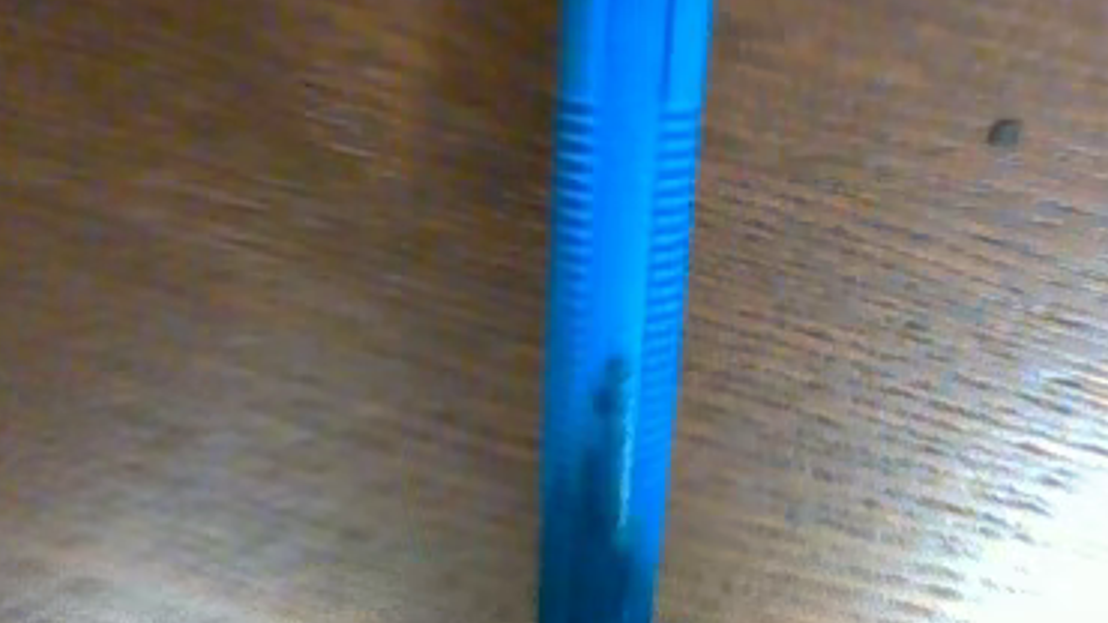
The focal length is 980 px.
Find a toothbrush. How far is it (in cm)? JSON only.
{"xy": [636, 37], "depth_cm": 7.3}
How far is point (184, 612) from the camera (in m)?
0.106
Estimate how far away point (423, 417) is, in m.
0.094
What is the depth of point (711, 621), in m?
0.104
